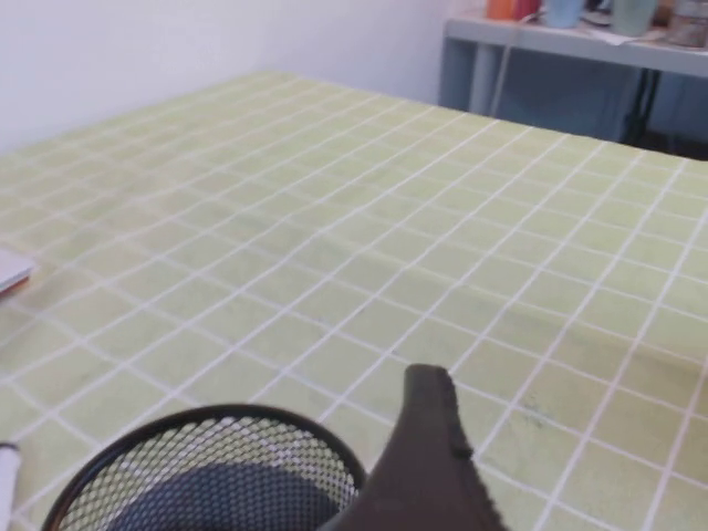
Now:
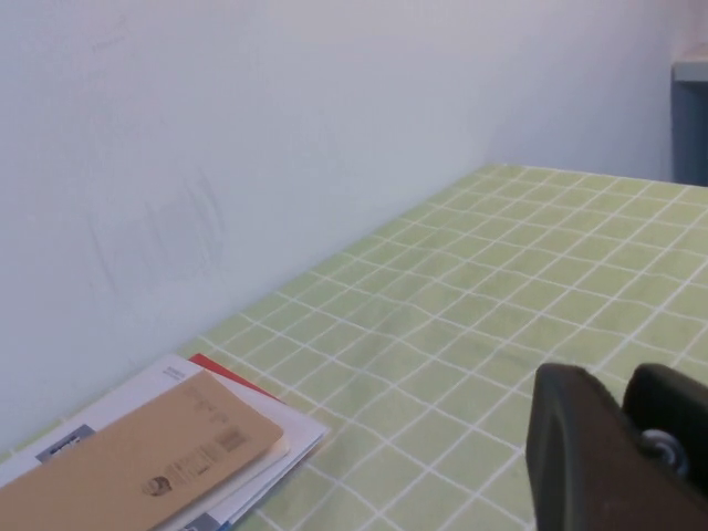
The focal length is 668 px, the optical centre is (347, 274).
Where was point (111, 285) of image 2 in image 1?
out of view
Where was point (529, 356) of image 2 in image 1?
[265, 220]
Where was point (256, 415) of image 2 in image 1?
out of view
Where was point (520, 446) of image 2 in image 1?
[240, 288]
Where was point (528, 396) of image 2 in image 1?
[258, 250]
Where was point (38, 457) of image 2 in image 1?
out of view
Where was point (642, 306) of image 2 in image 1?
[373, 189]
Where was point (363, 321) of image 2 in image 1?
[102, 184]
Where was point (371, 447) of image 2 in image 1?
[85, 287]
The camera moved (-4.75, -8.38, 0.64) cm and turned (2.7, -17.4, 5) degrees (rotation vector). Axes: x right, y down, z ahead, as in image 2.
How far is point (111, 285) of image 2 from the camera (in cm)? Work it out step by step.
Match in image 1: out of view, so can't triangulate
Estimated depth ≈ 61.2 cm
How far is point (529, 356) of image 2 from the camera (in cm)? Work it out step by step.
Match in image 1: (265, 220)
Lens distortion: small
With the camera's turn undone = (265, 220) rotated by (-2.7, 17.4, -5) degrees = (466, 250)
Shift in y = 250 - 356 = -106 px
Pixels from centre = 250 - 274 = -24 px
Depth = (focal length × move down - pixels from centre × move ahead) / shift = (668 × (-8.38) - (-24) × 0.64) / (-106) = (-5597.84 - (-15.36)) / (-106) = -5582.48 / (-106) = 52.7 cm
